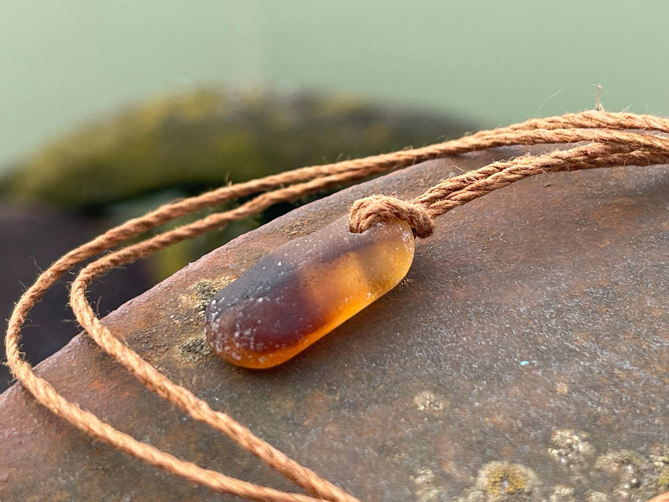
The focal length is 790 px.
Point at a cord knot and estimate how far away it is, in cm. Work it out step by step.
Position in the image: (389, 212)
Edge pixels: (349, 210), (434, 220)
Span in the image = sqrt((434 - 349)^2 + (220 - 210)^2) = 86 px
True span: about 1.1 cm
Distance = focal length * true span / span in the image = 790 * 1.1 / 86 = 10.1 cm
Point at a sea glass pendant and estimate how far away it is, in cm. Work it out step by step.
Position in the image: (305, 291)
Edge pixels: (210, 344), (411, 231)
Span in the image = sqrt((411 - 210)^2 + (344 - 231)^2) = 231 px
True span: about 2.8 cm
Distance = focal length * true span / span in the image = 790 * 2.8 / 231 = 9.6 cm
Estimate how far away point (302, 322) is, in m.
0.094
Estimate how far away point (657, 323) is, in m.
0.098
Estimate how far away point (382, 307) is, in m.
0.102
